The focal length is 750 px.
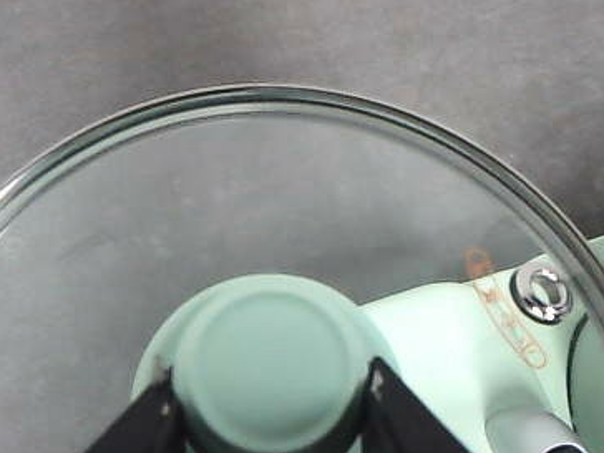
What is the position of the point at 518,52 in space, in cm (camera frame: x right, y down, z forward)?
(13.5, -10.9, 47.6)

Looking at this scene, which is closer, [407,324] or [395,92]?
[407,324]

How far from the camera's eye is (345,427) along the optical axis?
0.11m

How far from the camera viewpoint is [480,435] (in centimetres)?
30.9

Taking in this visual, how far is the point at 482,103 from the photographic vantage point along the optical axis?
46.2 cm

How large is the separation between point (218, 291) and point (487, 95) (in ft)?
1.24

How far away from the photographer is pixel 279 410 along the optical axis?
107 millimetres

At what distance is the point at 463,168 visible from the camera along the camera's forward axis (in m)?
0.18

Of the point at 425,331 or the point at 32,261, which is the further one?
the point at 425,331

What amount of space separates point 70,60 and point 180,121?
0.32m

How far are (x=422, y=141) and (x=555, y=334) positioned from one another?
0.19 m

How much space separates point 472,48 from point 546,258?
0.33 metres

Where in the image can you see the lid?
(63, 291)

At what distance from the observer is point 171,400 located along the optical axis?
10.6cm

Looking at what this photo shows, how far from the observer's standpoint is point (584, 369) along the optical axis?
1.067 feet

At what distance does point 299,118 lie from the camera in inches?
7.01

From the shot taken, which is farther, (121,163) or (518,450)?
(518,450)

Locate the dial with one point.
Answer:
(541, 291)

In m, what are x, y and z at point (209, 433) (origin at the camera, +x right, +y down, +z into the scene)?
(-0.013, 0.029, 0.104)
